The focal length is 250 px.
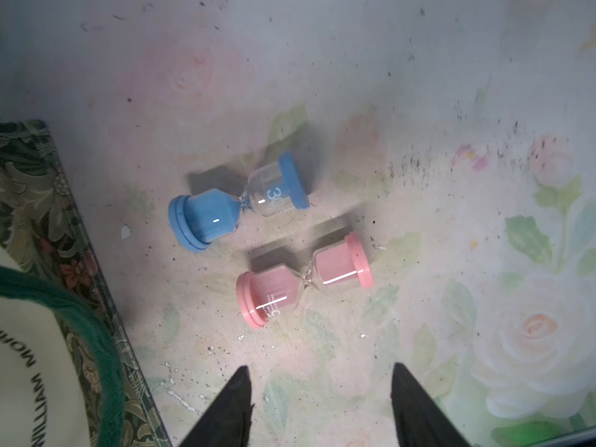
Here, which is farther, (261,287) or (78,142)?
(78,142)

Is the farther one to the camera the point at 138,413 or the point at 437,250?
the point at 138,413

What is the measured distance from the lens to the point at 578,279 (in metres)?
0.206

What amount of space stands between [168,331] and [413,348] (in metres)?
0.232

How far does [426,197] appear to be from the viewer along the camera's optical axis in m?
0.213

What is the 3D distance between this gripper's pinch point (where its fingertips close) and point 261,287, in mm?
113

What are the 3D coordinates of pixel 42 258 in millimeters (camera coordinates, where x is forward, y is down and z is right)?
(213, 26, -203)

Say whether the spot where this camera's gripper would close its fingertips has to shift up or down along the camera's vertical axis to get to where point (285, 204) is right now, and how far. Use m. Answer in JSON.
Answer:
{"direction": "up", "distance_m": 0.067}

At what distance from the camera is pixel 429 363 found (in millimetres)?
225

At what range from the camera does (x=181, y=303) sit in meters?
0.243

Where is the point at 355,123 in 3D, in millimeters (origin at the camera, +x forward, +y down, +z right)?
(213, -79, 50)

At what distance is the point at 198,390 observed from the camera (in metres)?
0.249

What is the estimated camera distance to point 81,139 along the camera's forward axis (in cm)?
23.8

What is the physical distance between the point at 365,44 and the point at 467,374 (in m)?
0.290

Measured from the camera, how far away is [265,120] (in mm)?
221

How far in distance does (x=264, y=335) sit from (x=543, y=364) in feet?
0.857

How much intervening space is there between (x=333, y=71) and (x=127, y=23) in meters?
0.178

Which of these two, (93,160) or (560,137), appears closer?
(560,137)

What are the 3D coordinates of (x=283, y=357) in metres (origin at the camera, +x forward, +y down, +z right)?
(0.238, 0.119, -0.013)

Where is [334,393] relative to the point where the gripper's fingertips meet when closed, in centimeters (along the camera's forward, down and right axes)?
(14.3, 10.0, 2.9)

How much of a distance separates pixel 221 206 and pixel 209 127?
2.80 inches

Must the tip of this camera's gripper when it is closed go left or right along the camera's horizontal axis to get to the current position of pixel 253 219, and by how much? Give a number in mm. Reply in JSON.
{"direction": "left", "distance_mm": 46}

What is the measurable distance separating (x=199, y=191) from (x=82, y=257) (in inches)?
4.80

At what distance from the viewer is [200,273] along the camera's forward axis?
0.783 feet

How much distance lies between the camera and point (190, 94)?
0.738ft
